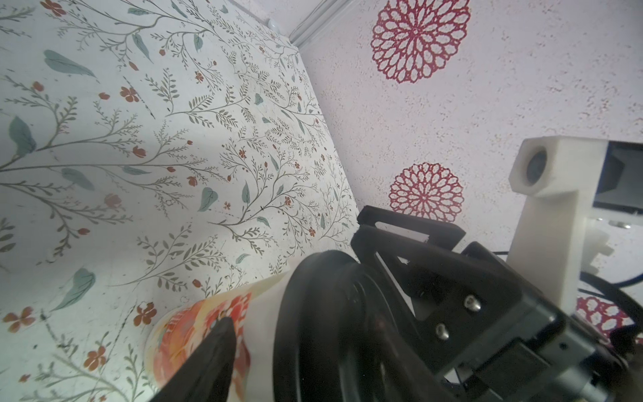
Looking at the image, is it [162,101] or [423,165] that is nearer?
[162,101]

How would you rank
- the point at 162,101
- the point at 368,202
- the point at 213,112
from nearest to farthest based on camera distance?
the point at 162,101
the point at 213,112
the point at 368,202

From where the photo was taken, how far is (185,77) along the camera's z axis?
27.9 cm

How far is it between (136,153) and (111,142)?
0.019 meters

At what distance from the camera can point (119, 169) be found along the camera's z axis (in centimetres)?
19.8

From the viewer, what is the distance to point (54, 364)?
0.141 metres

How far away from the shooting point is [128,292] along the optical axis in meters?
0.180

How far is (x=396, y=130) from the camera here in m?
0.601

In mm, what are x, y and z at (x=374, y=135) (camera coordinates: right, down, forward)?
(192, -169, 635)

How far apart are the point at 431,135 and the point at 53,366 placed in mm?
677

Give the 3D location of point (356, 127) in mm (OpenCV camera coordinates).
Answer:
(145, -193, 648)

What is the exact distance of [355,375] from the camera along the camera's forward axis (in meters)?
0.081

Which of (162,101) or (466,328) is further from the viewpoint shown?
(162,101)

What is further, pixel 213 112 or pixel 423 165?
pixel 423 165

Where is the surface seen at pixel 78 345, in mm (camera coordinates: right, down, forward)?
(-153, 93, 152)

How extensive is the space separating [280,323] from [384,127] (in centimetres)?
62.1

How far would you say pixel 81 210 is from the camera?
171 mm

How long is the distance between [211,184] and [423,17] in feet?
1.969

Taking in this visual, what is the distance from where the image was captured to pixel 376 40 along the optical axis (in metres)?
0.586

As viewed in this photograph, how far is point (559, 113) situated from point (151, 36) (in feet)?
2.275

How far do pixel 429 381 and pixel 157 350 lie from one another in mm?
188

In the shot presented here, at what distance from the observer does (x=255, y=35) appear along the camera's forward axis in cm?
43.4

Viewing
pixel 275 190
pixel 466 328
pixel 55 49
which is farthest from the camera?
pixel 275 190
